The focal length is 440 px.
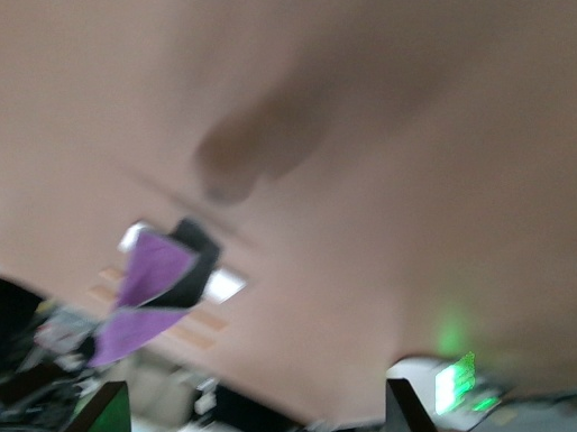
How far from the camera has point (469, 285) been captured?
65.0 cm

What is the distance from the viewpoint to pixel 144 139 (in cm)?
60.9

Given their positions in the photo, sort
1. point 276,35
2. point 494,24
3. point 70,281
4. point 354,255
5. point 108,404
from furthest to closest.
point 70,281 > point 354,255 > point 276,35 > point 494,24 > point 108,404

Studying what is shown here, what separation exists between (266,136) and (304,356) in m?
0.619

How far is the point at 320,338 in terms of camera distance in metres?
0.909

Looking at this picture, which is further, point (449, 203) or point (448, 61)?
point (449, 203)

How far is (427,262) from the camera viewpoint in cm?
63.9

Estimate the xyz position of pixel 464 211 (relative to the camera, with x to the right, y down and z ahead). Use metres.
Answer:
(0.221, -0.005, 0.547)

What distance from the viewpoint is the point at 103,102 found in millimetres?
577

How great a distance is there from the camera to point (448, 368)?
32.38 inches

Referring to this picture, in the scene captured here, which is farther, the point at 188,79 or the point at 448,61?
the point at 188,79

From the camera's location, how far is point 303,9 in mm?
417

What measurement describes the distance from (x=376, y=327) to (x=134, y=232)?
485 millimetres

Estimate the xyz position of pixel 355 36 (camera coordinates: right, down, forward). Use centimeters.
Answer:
(6.4, -17.3, 42.2)

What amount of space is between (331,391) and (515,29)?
954 millimetres

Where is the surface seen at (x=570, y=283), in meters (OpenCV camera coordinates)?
(0.387, 0.093, 0.589)

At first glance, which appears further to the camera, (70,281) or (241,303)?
(70,281)

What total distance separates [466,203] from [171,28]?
39.9 centimetres

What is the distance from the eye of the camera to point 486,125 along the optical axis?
17.81 inches

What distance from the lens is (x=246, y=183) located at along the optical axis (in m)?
0.620

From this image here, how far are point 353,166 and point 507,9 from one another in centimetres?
23.3

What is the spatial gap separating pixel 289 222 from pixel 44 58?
1.278 ft

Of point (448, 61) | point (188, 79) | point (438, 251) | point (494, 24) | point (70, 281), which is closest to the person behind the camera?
point (494, 24)
